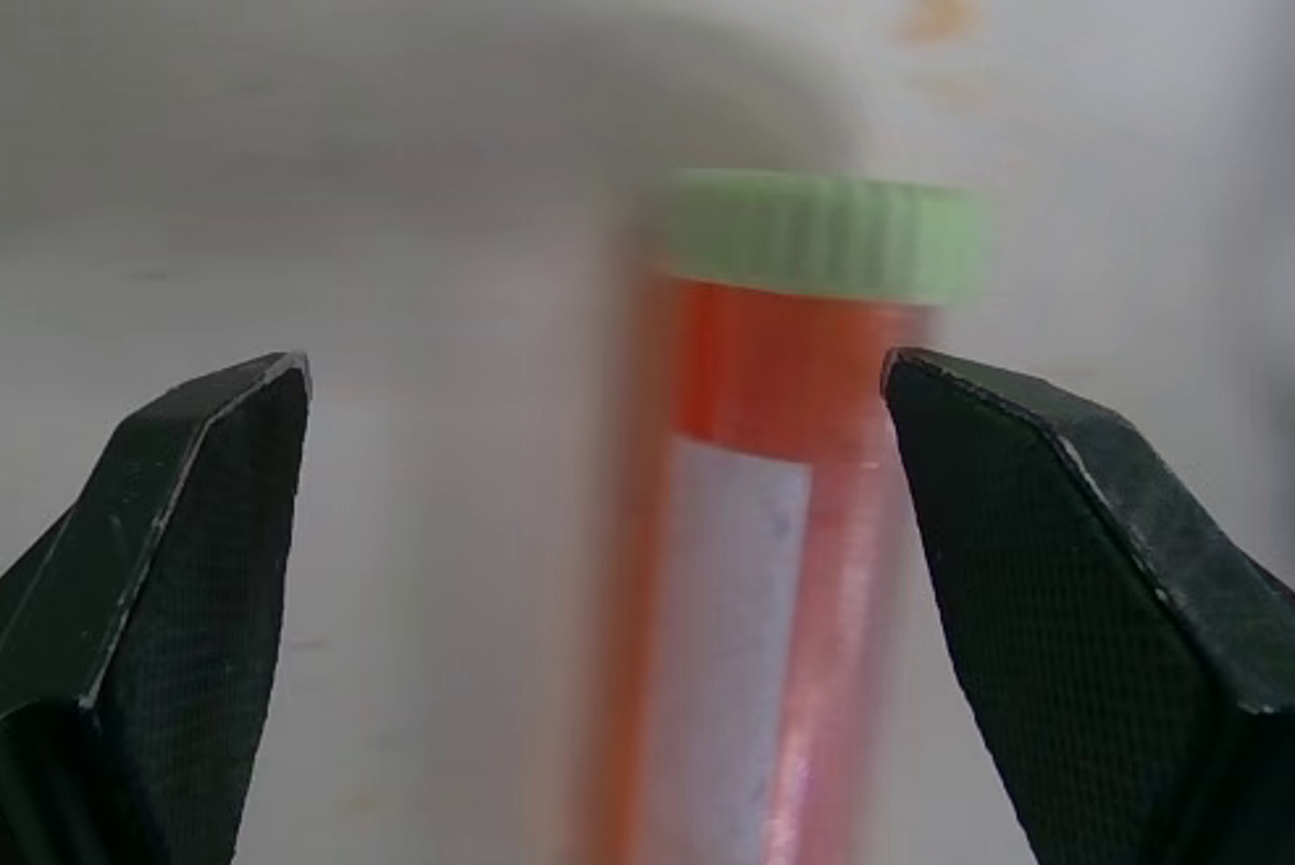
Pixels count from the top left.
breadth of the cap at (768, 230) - 0.5 inches
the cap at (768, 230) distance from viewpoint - 4.8 inches
